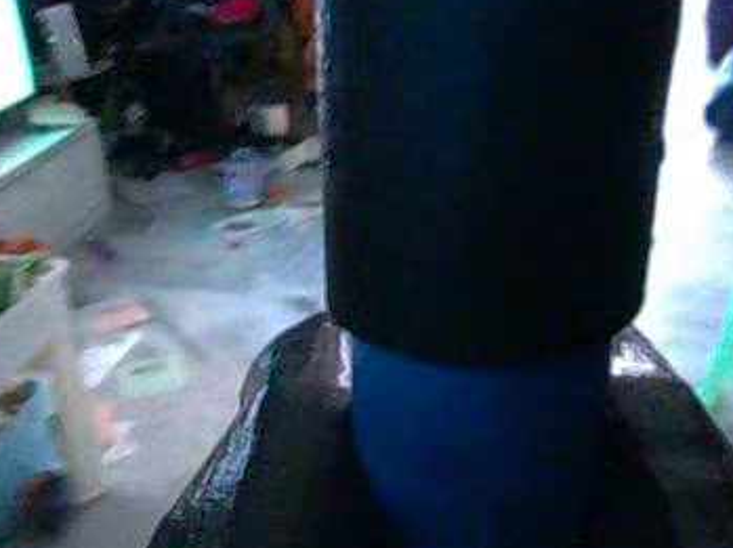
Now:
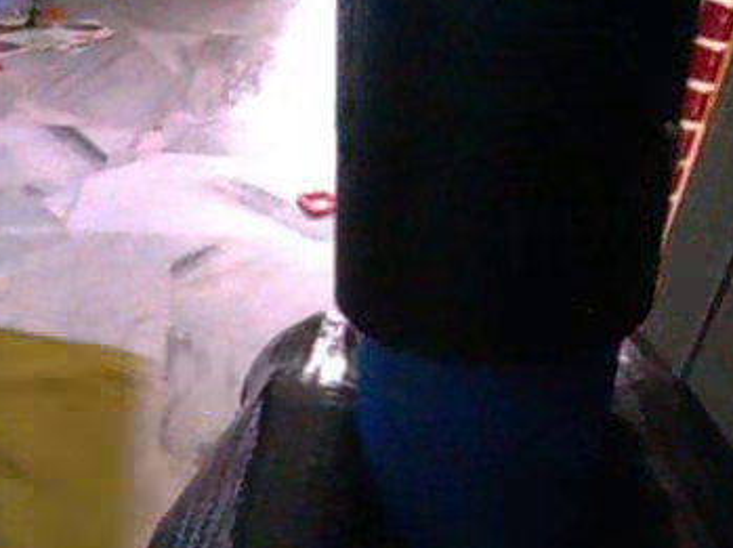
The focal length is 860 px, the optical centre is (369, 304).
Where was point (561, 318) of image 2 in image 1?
on the gripper
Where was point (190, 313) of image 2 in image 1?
hidden
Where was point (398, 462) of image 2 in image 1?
on the gripper
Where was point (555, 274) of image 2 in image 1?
on the gripper
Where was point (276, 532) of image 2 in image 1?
on the gripper
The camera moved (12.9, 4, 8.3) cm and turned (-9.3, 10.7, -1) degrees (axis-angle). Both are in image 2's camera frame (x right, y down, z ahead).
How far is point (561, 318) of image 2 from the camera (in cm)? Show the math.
In image 1: it moves with the camera, so can't triangulate
Depth by eye ~ 5.9 cm
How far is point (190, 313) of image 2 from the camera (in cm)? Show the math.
In image 1: hidden, so can't triangulate
Depth by eye ~ 138.5 cm
